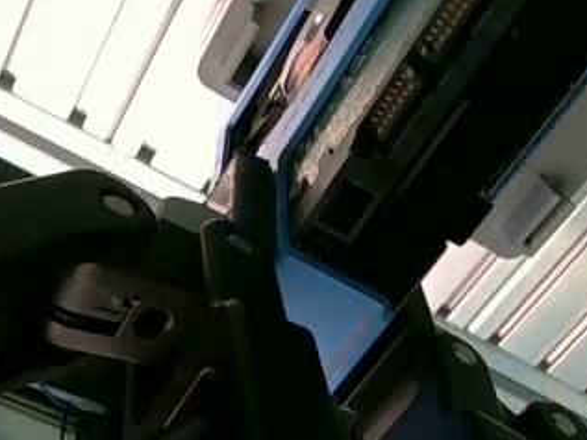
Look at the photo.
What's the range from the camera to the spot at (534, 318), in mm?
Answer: Roughly 445 millimetres.
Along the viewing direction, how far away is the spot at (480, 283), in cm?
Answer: Approximately 43.4 centimetres.
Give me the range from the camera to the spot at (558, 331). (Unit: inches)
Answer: Around 17.7 inches.
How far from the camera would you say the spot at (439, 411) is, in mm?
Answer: Approximately 113 millimetres.
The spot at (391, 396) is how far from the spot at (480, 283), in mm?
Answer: Around 316 millimetres.
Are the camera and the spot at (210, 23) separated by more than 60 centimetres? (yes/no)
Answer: no
